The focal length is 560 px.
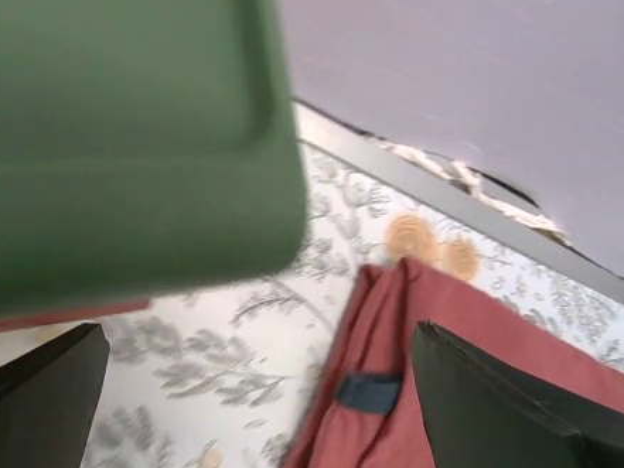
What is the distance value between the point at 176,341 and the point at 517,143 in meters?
0.254

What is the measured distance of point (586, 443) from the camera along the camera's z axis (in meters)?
0.073

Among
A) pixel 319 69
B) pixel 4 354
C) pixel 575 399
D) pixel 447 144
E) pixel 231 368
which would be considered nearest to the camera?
pixel 575 399

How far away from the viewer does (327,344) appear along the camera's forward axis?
0.313 meters

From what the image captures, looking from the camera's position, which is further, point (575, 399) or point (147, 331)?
point (147, 331)

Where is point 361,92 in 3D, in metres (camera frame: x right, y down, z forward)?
(0.029, -0.084, 0.340)

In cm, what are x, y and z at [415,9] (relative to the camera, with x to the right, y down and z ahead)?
(4.9, -10.9, 27.9)

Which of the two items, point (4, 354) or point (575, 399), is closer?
point (575, 399)

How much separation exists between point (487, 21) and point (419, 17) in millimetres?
32

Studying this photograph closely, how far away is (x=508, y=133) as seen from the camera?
1.214 ft

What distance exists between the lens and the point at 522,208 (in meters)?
0.433

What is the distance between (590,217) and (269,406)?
0.935 ft

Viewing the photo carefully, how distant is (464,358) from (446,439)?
21 mm

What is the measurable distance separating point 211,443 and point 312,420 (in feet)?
0.176

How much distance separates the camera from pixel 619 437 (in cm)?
7.6

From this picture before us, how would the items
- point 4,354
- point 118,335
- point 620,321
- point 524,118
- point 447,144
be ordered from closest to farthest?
1. point 4,354
2. point 118,335
3. point 524,118
4. point 447,144
5. point 620,321

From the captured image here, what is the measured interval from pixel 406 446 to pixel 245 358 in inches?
3.93

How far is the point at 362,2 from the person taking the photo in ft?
0.919

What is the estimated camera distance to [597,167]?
0.378 metres

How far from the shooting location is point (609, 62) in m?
0.287

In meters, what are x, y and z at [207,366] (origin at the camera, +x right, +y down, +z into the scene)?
(-0.054, 0.068, 0.277)

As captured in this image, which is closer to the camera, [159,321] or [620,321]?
[159,321]

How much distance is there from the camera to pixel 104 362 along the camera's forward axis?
141 millimetres
